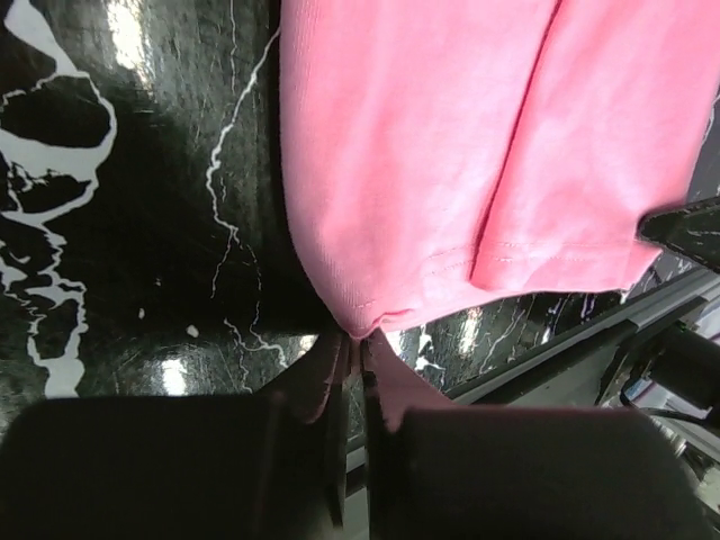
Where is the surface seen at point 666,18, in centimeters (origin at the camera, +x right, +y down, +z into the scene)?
(11.7, -9.8, 16.6)

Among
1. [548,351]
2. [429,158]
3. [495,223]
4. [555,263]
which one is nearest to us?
[429,158]

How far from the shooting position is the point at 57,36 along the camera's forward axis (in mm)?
75

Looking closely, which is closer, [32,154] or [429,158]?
[32,154]

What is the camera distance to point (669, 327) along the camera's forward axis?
42.7cm

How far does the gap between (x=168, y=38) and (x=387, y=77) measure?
0.053 metres

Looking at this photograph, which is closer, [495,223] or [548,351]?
[495,223]

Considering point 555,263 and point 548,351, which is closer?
point 555,263

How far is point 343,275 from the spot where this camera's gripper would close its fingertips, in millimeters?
29

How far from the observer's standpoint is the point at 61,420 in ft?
0.107

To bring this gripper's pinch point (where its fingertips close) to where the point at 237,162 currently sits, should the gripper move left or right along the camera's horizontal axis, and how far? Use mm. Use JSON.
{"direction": "left", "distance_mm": 27}

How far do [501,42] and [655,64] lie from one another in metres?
0.090

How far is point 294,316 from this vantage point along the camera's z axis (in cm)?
13.8

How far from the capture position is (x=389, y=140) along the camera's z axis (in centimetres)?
12.2

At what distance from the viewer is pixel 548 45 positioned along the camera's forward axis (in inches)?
5.48

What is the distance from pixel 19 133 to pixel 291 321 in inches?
3.26

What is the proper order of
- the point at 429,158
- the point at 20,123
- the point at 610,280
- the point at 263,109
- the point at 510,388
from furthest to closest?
the point at 510,388
the point at 610,280
the point at 429,158
the point at 263,109
the point at 20,123

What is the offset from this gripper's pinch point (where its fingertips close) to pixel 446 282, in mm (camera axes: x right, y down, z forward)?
(33, -16, 13)

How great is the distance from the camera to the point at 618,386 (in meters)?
0.417

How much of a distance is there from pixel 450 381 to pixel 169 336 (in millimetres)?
151

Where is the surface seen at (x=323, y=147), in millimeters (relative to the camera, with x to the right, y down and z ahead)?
(-10, -31, 109)

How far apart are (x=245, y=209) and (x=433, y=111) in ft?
0.200

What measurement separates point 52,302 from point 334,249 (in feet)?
0.221

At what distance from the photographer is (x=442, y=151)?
0.445 feet

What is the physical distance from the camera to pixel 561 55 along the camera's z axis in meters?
0.144

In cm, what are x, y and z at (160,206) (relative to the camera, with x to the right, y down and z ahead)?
(-4.5, -1.5, 9.8)

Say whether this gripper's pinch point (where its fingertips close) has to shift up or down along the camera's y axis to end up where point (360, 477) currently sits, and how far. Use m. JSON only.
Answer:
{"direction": "down", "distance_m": 0.085}
